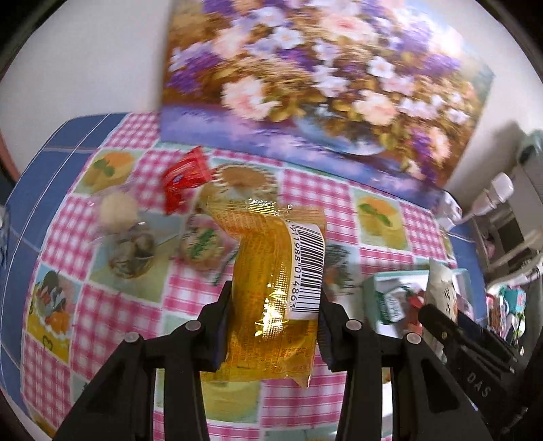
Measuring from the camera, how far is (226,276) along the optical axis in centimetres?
23.1

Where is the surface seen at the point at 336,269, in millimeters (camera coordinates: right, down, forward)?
(87, 48, 263)

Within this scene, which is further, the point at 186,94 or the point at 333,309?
the point at 186,94

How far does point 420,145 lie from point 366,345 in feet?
1.256

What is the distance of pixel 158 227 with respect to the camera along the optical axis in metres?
0.242

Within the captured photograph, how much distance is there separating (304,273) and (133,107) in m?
0.531

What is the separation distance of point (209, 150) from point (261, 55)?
180 mm

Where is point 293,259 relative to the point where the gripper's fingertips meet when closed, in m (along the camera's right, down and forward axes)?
(0.010, -0.023, -0.041)

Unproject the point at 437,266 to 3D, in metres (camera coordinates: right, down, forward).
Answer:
(0.148, 0.030, 0.140)

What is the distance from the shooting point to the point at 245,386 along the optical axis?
6.88 inches

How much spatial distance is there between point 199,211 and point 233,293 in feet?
0.649

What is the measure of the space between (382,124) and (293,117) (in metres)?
0.149

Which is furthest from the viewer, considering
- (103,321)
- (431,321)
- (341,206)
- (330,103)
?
(341,206)

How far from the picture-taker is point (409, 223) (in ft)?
1.117

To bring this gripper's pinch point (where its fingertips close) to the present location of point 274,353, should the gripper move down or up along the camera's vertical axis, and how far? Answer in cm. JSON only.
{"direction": "down", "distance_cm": 2.0}

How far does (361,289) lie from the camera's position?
0.838 ft

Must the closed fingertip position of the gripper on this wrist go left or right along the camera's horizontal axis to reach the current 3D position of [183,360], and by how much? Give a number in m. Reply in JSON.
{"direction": "left", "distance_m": 0.029}

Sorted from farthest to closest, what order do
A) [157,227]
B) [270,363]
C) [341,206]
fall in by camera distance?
[341,206] → [157,227] → [270,363]

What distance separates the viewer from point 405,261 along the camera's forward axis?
294 mm

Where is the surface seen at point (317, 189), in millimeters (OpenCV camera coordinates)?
(75, -70, 325)

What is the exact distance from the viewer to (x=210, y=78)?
24.1 centimetres

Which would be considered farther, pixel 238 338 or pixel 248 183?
pixel 248 183

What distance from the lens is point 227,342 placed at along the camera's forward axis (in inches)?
3.25

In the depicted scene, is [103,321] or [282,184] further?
[282,184]

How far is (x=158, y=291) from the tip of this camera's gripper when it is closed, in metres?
0.151

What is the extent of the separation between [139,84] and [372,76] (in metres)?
0.464

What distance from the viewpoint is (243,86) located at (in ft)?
0.829
